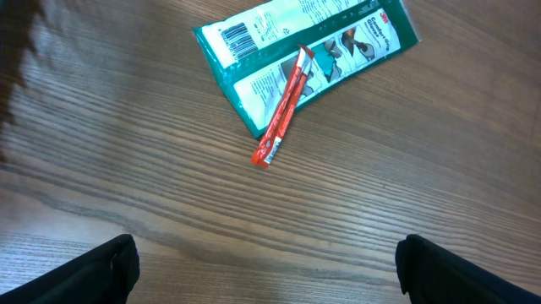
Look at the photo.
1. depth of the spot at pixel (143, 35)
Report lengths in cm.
30.0 centimetres
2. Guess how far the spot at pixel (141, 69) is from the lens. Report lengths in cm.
29.7 centimetres
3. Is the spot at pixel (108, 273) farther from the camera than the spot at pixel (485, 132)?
No
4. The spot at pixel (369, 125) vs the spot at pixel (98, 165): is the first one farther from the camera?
Yes
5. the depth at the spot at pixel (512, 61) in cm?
45.3 centimetres
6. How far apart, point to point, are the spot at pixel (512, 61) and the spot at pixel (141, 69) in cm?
56.9 centimetres
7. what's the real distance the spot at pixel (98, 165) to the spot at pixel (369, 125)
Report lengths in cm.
32.9 centimetres
